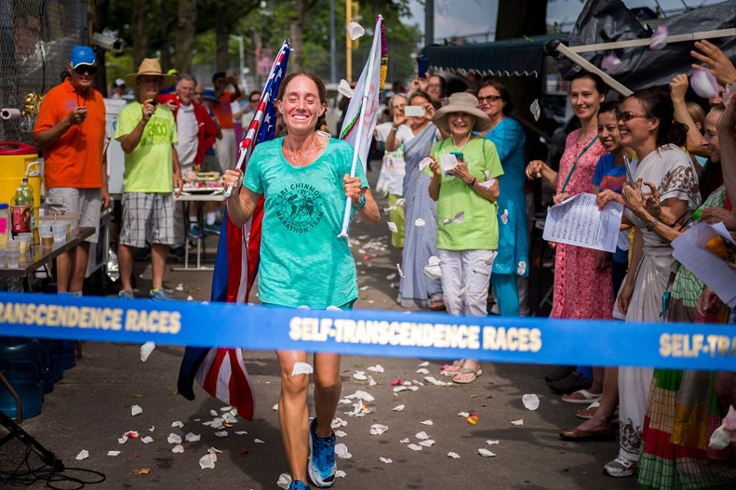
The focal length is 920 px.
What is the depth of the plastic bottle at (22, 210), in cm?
581.2
